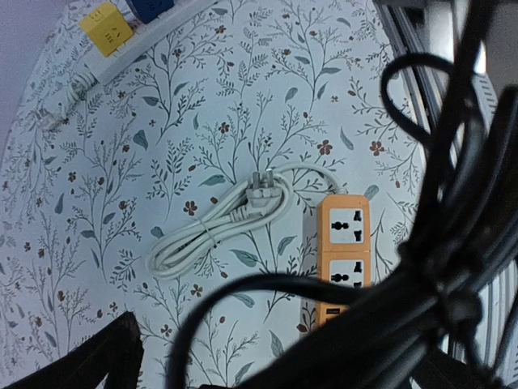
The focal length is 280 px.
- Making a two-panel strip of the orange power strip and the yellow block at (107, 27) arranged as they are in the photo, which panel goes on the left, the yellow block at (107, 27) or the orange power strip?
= the yellow block
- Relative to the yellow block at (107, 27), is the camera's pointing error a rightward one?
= yes
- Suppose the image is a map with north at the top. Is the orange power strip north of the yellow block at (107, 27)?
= no
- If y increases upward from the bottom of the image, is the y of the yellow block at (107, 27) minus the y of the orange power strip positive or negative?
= positive
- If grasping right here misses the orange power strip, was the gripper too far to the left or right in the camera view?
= left
